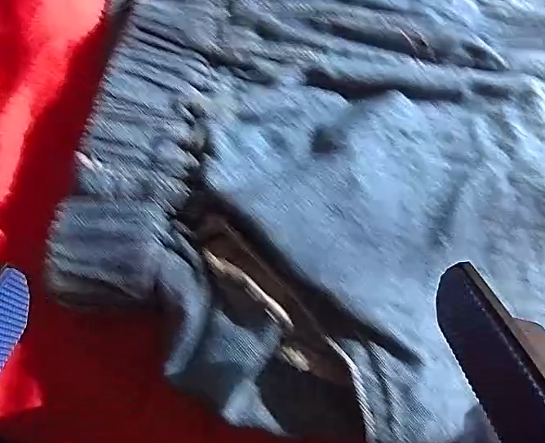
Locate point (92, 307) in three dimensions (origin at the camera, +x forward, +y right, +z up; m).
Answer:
(0.139, -0.051, -0.026)

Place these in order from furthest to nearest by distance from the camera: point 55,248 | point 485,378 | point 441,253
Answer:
point 441,253
point 55,248
point 485,378

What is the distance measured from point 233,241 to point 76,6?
0.410 ft

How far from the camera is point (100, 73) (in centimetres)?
16.1

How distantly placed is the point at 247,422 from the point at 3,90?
14.2 centimetres

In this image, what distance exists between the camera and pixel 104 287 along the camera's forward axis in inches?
5.29

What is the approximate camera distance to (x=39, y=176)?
15.7cm

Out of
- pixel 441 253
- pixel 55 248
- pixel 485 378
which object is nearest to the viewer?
pixel 485 378

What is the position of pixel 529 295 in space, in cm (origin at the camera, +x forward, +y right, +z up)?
(17.0, 9.5, -3.1)

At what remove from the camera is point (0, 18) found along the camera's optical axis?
0.172 metres

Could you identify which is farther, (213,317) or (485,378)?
(213,317)

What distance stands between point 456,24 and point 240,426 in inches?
8.17

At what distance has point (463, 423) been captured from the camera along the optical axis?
143mm

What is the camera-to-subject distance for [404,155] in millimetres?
179

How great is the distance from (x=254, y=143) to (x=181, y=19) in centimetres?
6.0

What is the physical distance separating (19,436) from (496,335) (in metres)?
0.147

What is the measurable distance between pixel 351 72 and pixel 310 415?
12.5cm

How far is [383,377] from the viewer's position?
136mm

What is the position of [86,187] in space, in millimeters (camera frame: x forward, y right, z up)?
(142, -55, 9)

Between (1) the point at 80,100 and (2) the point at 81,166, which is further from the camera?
(1) the point at 80,100

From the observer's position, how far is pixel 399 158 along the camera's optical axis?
0.178 m

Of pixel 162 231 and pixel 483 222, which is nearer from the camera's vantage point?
pixel 162 231

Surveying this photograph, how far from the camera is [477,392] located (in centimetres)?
9.4
